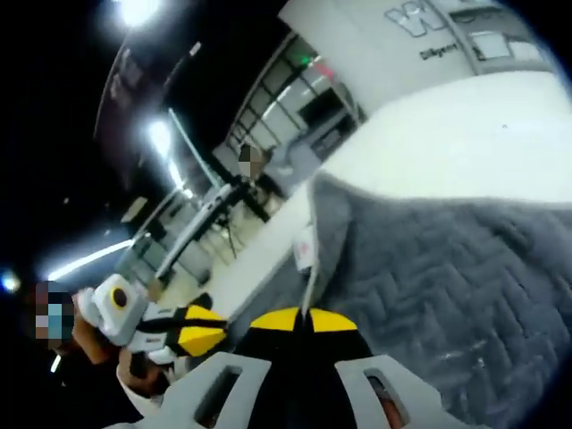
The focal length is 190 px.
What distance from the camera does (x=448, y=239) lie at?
4.51 inches

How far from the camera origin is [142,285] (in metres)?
3.23

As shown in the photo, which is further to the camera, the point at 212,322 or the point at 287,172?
the point at 287,172

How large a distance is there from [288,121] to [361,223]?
4.19m

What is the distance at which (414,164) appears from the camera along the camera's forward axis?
9.01 inches

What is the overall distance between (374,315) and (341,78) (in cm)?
270.0

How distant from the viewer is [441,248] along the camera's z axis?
11.5 cm

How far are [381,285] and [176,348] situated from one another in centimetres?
19.8

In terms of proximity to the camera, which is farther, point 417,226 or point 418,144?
point 418,144

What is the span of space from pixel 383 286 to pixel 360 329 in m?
0.04

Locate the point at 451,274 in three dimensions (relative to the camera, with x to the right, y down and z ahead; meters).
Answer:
(0.105, 0.036, 0.095)

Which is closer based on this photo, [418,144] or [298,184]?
[418,144]

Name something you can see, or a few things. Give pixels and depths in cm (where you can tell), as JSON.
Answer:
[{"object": "towel", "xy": [447, 268], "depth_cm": 10.0}, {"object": "small label", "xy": [307, 250]}, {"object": "person", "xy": [88, 331]}]

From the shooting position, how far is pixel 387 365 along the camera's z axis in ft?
0.15

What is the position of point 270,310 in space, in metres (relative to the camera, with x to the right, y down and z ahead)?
(-0.032, 0.100, 0.199)

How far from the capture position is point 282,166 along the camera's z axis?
220.7 cm

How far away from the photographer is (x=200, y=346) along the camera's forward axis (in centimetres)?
13.5

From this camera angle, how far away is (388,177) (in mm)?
252
